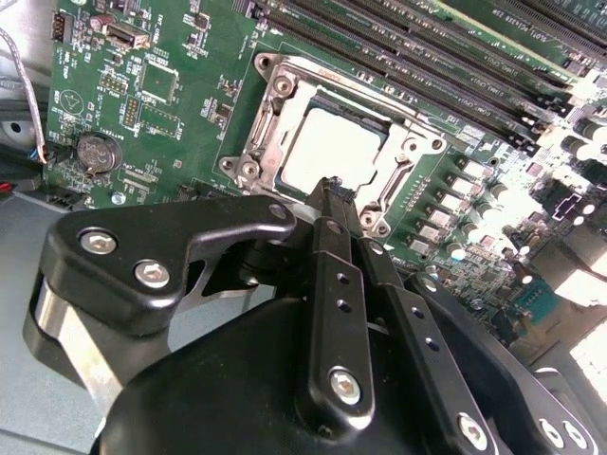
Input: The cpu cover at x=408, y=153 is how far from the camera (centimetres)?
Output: ~18.6 cm
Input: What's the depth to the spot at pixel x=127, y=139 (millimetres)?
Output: ~200 mm
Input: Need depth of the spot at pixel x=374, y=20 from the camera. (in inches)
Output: ~6.4 in
